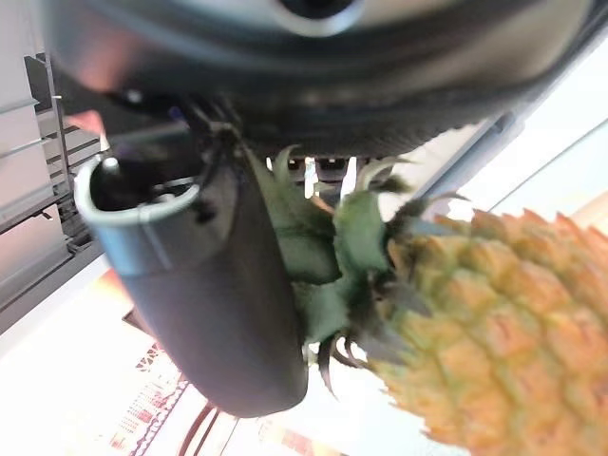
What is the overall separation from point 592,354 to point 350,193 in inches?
3.83

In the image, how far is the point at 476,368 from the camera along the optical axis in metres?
0.094

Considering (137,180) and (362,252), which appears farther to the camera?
(362,252)

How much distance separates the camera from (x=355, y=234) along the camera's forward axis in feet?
0.329

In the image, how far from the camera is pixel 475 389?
3.57 inches

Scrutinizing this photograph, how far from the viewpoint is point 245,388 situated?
8.9 cm

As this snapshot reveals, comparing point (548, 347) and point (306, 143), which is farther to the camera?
point (548, 347)

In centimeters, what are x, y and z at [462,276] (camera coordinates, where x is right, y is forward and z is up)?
(5.9, 10.5, -1.4)

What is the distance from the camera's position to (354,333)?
104 mm

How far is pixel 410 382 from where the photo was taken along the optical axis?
106 mm

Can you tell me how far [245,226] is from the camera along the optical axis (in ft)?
0.207

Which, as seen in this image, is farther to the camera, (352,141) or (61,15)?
(352,141)

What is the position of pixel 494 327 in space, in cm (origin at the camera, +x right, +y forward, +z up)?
(6.7, 9.9, -3.1)

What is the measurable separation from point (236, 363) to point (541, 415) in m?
0.097

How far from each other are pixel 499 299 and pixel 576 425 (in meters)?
0.044

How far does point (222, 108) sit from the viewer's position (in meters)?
0.053

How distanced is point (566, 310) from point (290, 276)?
0.323ft
